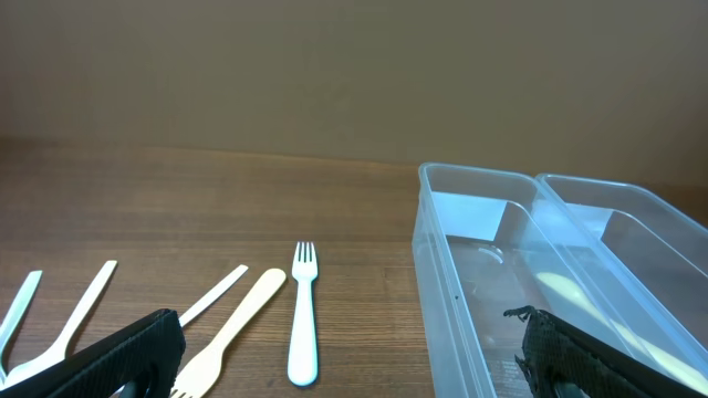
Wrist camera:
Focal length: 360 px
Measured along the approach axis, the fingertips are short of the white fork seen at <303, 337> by 142 mm.
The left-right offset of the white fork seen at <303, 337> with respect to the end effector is 42 mm to the left.
